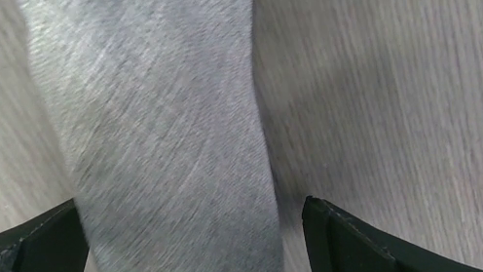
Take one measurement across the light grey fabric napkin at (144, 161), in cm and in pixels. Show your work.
Physical size ≈ 6.5 cm
Edge pixels: (68, 168), (265, 152)
Apparent size = √((265 − 68)² + (168 − 152)²) = 198 px
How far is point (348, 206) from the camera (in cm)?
15.4
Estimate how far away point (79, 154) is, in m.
0.12
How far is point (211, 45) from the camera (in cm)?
11.6
